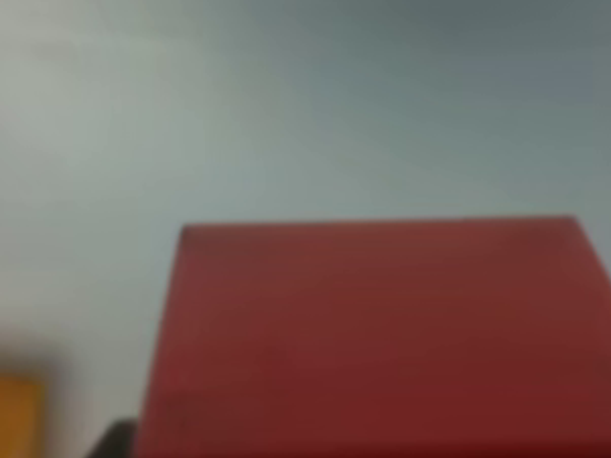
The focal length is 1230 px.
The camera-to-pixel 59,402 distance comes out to 10.4 in.
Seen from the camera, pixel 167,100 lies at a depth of 9.5 in.
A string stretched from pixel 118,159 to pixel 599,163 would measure 3.8 in.
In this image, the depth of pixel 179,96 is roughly 9.5 in.
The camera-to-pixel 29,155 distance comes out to 9.7 in.
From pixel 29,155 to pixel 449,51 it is 3.4 in.
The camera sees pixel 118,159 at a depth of 9.7 in.
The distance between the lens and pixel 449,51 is 9.4 in.
